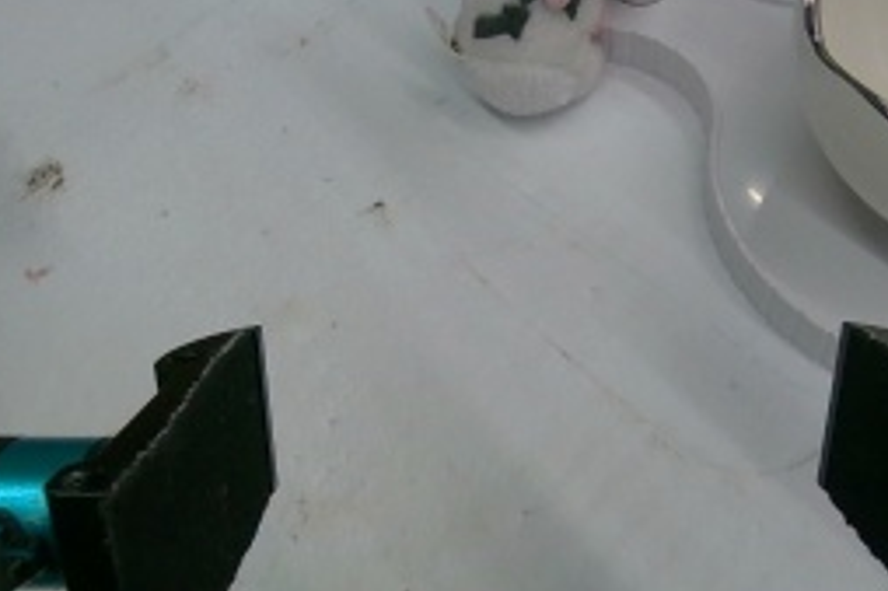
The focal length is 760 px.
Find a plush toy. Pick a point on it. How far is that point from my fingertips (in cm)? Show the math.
Where the fingertips would meet: at (527, 386), depth: about 11.2 cm
Plush toy: at (522, 36), depth: about 25.2 cm
Forward = object depth - fingertip depth = 25.2 - 11.2 = 14.0 cm
Right of the fingertips: about 1.0 cm
Down from the fingertips: about -10.8 cm
Straight-line distance = sqrt(forward^2 + right^2 + down^2) = sqrt(14.0^2 + 1.0^2 + (-10.8)^2) = 17.7 cm
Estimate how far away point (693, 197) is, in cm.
25.0
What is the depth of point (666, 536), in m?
0.20
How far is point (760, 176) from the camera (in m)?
0.23
